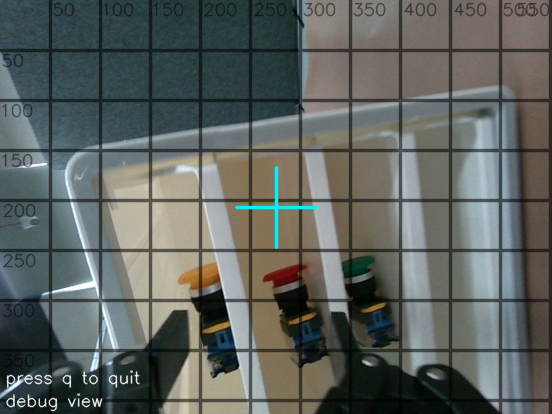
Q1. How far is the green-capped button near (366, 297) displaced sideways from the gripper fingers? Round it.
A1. 0.09 metres to the right

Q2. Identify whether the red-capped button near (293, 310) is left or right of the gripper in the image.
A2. Right

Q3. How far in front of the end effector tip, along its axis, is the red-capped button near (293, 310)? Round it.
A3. 0.11 metres

